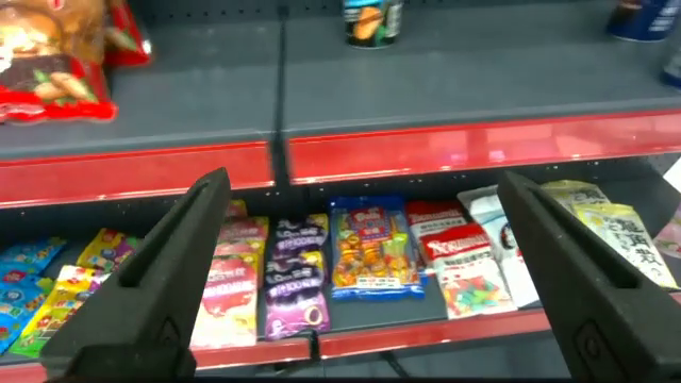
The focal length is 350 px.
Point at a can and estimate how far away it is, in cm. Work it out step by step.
Position in the image: (369, 33)
Endpoints: (345, 23), (400, 23)
Apparent span = 400 - 345 = 55 px
Real span ≈ 6.5 cm
Distance from the camera = focal length · real span / apparent span = 350 · 6.5 / 55 = 41.4 cm
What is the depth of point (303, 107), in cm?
32.8
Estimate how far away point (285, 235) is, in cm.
70.6
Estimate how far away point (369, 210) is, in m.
0.718
